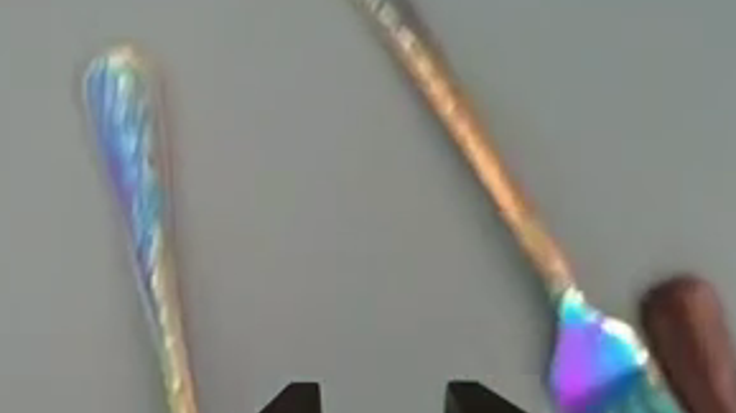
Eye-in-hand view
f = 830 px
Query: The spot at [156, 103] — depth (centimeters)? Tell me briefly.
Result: It's 18.7 centimeters away.
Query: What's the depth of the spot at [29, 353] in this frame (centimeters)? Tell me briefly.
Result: Looks like 16.6 centimeters.
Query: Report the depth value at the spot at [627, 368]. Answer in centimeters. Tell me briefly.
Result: The camera is 18.6 centimeters from the spot at [627, 368].
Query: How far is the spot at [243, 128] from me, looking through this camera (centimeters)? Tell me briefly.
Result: Around 18.9 centimeters.
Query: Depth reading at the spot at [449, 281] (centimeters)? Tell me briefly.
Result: About 18.9 centimeters.
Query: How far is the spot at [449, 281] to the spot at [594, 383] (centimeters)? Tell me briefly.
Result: Straight line: 3.9 centimeters.
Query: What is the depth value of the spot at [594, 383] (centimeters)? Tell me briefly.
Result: 18.3 centimeters, roughly.
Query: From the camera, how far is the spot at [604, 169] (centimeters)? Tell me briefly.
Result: About 20.5 centimeters.
